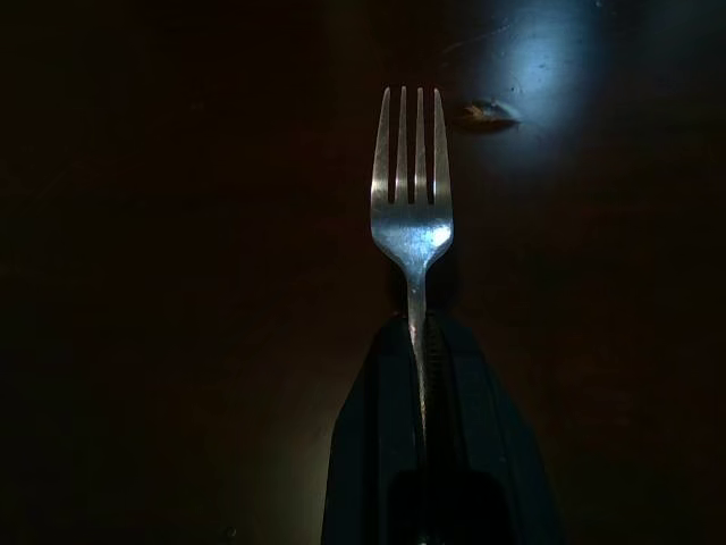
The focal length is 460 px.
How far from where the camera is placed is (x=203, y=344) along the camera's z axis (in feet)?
0.46

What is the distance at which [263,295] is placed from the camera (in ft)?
0.48

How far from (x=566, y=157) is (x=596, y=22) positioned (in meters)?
0.09

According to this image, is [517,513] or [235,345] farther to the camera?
[235,345]

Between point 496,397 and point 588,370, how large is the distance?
0.196 ft

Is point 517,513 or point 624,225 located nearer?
point 517,513

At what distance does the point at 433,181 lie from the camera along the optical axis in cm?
12.5

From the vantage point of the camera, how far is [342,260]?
150 millimetres

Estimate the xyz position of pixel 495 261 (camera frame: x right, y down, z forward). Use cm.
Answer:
(4.2, -0.1, 14.6)

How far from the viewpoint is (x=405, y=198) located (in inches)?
4.86

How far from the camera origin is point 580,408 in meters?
0.12

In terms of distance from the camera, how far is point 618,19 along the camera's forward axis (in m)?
0.21

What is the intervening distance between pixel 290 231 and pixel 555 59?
0.14 m

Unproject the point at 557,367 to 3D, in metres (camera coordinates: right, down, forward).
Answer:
(0.053, 0.027, 0.125)

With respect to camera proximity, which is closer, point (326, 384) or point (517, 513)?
point (517, 513)

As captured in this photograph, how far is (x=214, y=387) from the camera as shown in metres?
0.13

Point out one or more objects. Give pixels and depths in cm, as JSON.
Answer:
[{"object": "silver fork", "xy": [413, 217], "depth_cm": 12.1}, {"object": "small crumb", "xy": [489, 110], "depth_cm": 19.4}]

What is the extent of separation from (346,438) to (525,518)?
28 millimetres
